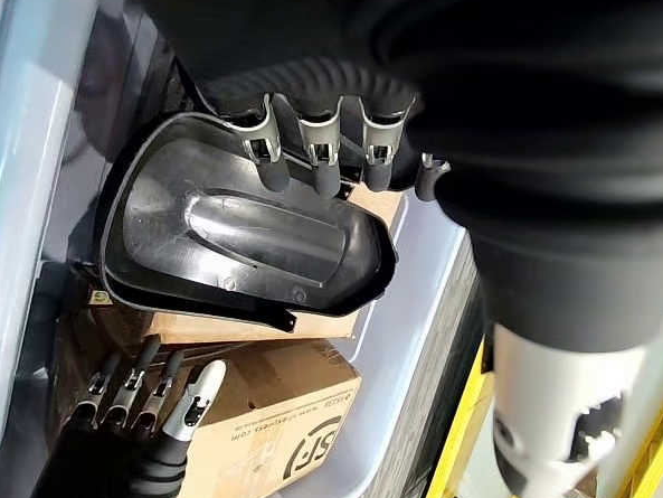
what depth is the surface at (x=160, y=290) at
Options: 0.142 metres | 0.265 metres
0.265 metres
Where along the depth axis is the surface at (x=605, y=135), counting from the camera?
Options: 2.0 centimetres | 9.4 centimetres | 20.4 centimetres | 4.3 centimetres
4.3 centimetres
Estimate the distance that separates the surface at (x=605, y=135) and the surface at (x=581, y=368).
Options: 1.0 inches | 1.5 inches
1.5 inches
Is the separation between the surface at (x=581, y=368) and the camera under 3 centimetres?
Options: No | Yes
No
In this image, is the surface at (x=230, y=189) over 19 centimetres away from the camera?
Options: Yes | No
Yes
